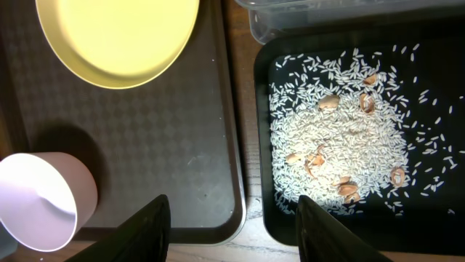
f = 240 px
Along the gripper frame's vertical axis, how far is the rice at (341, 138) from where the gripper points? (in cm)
Move 3.0cm down.

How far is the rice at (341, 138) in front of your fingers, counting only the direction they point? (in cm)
13.0cm or so.

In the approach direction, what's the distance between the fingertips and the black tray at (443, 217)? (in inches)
Something like 3.8in.

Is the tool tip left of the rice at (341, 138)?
yes

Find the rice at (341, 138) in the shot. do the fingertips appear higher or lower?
The fingertips are lower in the shot.

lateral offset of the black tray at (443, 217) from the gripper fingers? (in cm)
Roughly 20.2cm to the right.

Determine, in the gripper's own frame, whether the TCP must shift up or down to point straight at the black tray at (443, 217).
It's down.

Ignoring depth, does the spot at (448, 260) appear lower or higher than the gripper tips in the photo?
In the photo, the spot at (448, 260) appears lower than the gripper tips.

